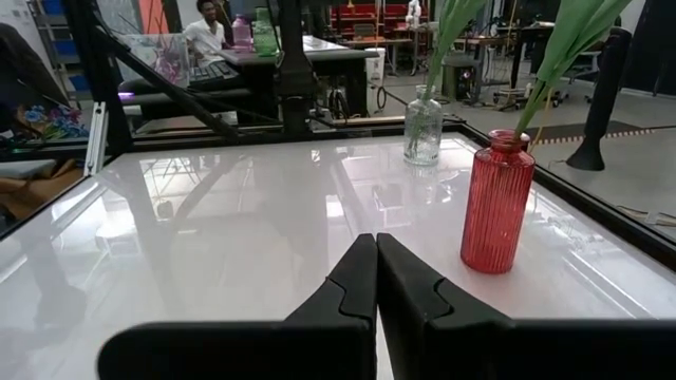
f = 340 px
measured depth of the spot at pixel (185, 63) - 132.3 cm
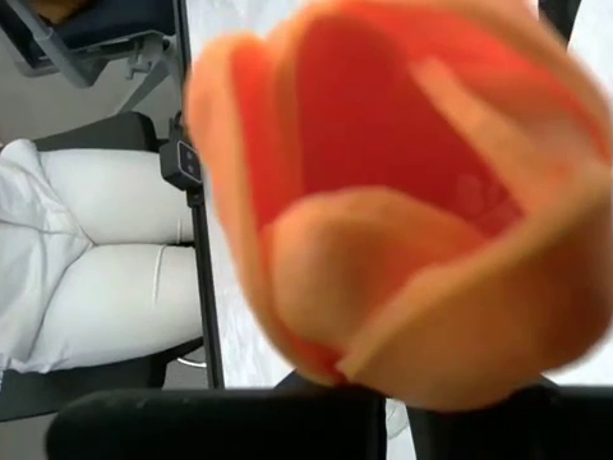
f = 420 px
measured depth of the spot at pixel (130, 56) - 123.9 cm
